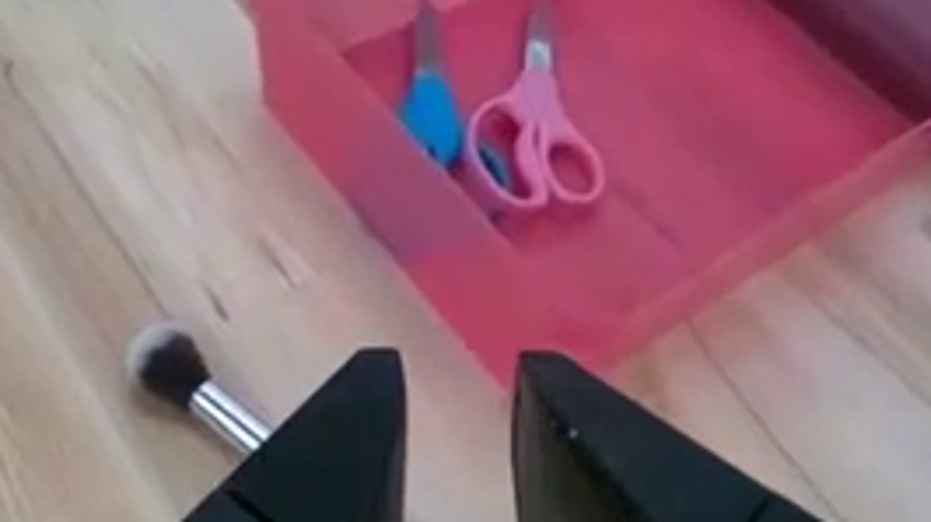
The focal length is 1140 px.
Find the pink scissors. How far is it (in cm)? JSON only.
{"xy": [551, 155], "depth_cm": 44.0}
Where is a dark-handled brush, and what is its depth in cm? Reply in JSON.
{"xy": [169, 373], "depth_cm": 34.9}
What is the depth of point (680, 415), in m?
0.386
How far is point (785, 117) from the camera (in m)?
0.482
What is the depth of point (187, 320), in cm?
37.9
